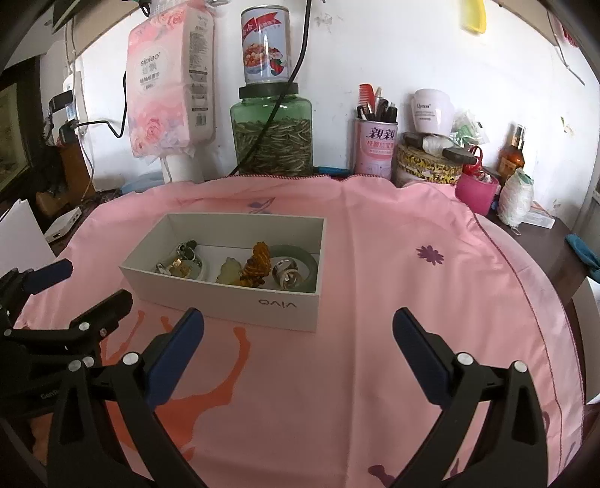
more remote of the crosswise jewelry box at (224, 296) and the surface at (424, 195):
the surface at (424, 195)
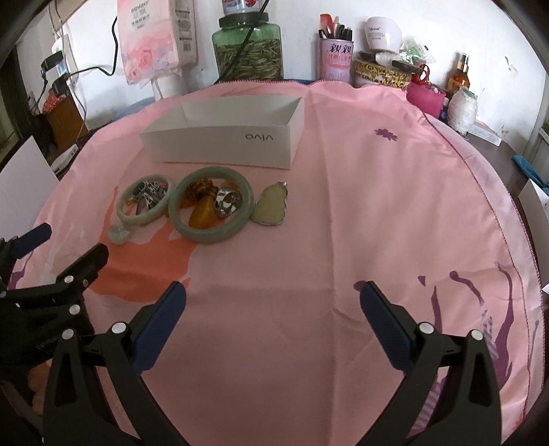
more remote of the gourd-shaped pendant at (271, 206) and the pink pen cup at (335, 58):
the pink pen cup
